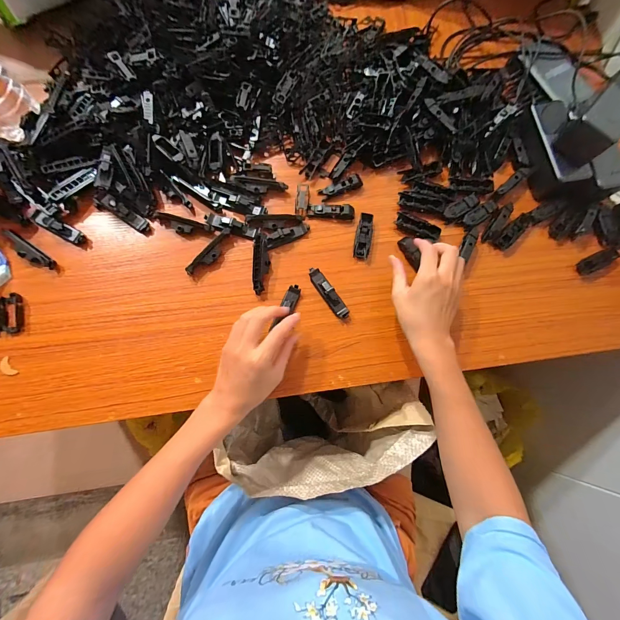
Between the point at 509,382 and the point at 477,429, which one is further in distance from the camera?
the point at 509,382

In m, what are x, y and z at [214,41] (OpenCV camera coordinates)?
(-0.129, -0.364, 0.416)

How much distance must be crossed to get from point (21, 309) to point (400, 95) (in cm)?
59.3

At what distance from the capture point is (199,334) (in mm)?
401

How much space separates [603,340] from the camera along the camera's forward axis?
1.435 ft

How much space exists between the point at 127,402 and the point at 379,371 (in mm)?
319

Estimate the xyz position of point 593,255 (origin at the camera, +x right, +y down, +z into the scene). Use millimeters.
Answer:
(415, -79, 449)

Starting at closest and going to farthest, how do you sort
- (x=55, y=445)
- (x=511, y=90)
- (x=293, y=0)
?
(x=293, y=0) < (x=511, y=90) < (x=55, y=445)

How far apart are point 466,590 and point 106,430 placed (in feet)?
3.431

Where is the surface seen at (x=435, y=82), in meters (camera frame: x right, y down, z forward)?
(0.185, -0.336, 0.454)

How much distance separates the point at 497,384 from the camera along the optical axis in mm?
811

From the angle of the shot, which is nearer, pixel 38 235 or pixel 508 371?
pixel 38 235

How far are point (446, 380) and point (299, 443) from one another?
289 millimetres

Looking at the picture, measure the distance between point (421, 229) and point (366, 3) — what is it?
0.426 meters

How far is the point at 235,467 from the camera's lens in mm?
428

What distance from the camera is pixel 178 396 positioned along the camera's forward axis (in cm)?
38.4

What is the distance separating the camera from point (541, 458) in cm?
74.9

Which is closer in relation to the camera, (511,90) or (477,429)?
(477,429)

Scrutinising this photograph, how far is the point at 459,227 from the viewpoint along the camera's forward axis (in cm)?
45.5

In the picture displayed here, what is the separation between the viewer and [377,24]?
514 millimetres

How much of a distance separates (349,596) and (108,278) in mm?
429

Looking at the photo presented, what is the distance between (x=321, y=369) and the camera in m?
0.399

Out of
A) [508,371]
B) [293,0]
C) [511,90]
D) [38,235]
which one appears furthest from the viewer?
[508,371]
